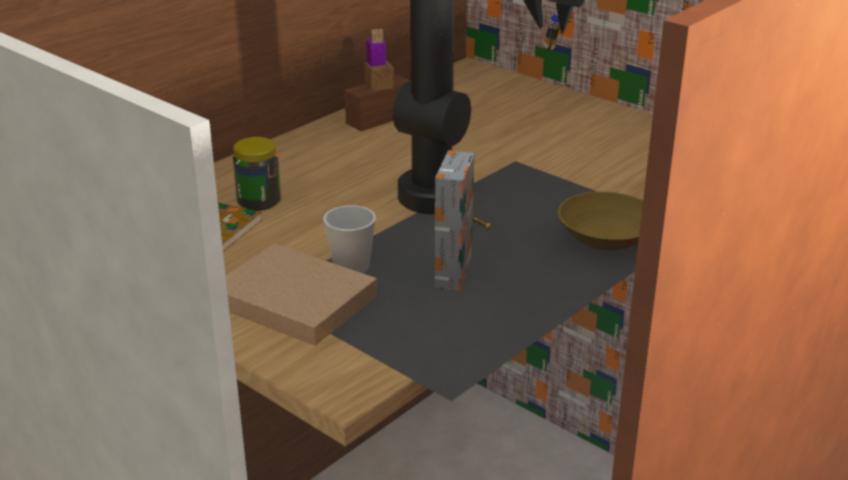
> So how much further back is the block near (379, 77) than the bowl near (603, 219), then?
0.9 feet
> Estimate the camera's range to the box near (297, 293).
4.8 feet
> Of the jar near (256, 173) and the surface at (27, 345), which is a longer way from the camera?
the jar near (256, 173)
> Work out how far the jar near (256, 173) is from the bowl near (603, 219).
1.8 feet
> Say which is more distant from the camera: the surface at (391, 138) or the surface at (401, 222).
the surface at (391, 138)
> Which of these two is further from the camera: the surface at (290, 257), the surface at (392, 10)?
the surface at (392, 10)
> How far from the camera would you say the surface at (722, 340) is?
3.3 feet
